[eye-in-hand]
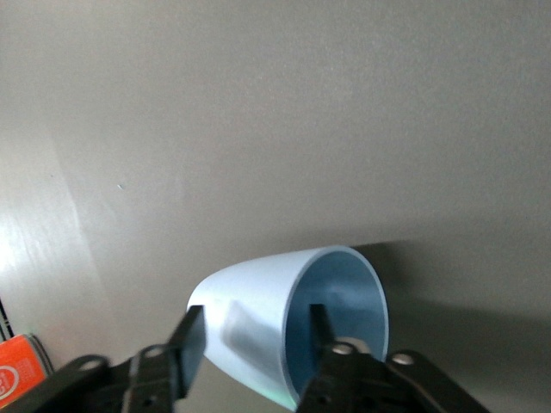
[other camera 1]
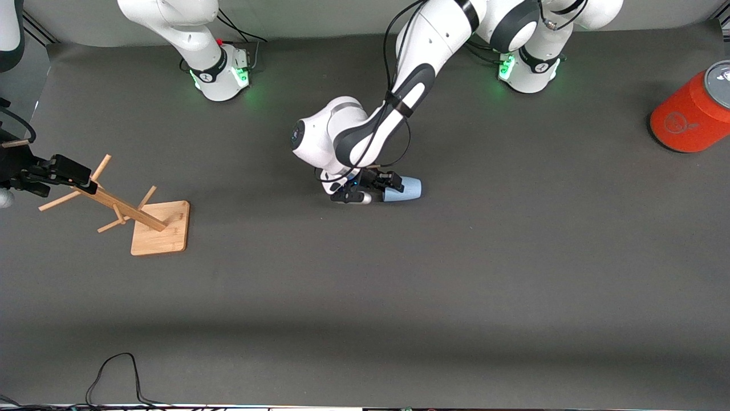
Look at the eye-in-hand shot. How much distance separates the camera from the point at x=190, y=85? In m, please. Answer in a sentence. The point at x=190, y=85 sits 0.237 meters from the camera.
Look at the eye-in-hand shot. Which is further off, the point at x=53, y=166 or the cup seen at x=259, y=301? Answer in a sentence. Checking the point at x=53, y=166 against the cup seen at x=259, y=301, the farther from the camera turns out to be the point at x=53, y=166.
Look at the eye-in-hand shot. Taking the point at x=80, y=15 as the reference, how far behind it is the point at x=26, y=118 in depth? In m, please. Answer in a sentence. Compared with the point at x=80, y=15, the point at x=26, y=118 is farther from the lens by 0.155 meters.
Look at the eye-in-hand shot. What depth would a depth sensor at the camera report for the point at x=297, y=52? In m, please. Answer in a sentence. From the lens, the point at x=297, y=52 is about 0.178 meters away.
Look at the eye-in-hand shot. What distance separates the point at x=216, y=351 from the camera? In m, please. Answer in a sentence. The estimated depth of the point at x=216, y=351 from the camera is 0.167 meters.
